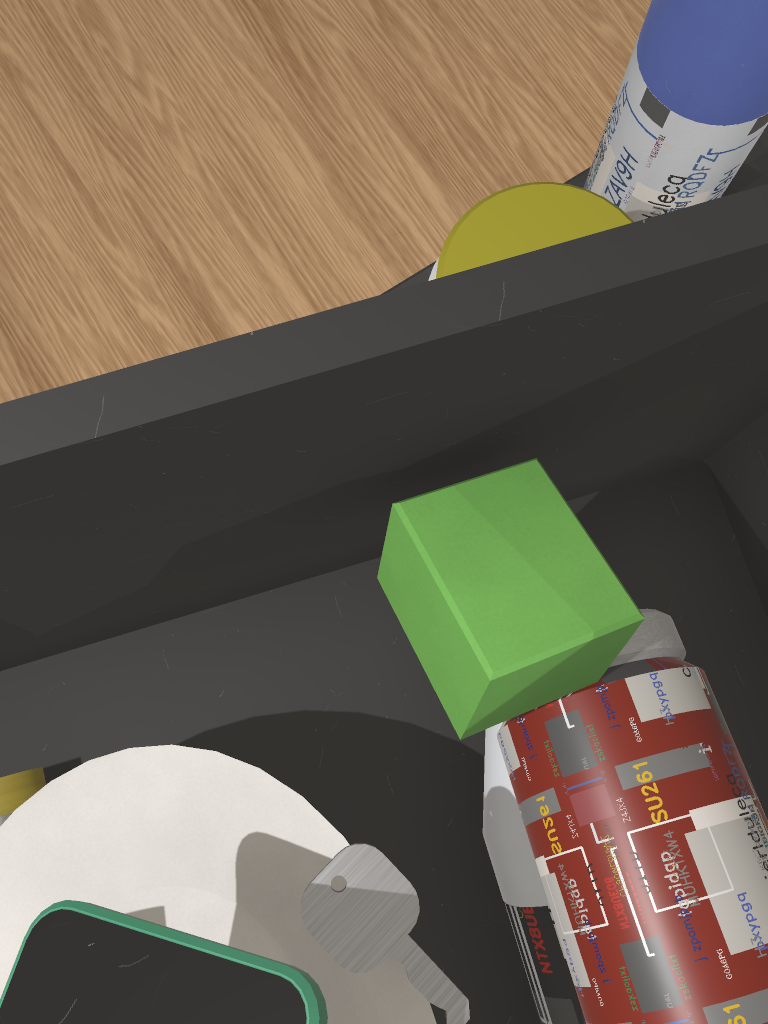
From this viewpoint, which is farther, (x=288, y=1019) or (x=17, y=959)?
(x=17, y=959)

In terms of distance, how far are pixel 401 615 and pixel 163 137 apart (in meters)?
1.294

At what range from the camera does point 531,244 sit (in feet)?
0.889

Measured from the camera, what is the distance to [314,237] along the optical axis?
51.25 inches

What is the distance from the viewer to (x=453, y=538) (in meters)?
0.218

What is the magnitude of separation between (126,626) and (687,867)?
0.221 metres

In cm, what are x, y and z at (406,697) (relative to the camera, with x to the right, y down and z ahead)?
(0.9, 7.5, 35.5)

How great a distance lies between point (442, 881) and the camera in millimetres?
340

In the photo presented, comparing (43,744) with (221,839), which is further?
(43,744)

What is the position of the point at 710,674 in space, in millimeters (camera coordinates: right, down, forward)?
(131, 65, 355)

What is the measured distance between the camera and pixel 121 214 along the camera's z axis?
1.314 meters

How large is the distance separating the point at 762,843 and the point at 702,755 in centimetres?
2.6

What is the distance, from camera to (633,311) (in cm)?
17.1

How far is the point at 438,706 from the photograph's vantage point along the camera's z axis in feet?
1.161

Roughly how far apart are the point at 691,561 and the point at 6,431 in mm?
288

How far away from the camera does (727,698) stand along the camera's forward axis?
1.157ft

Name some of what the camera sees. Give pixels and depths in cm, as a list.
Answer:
- block [503, 595]: 21.1 cm
- jar [647, 840]: 22.5 cm

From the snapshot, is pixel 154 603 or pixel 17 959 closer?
pixel 17 959
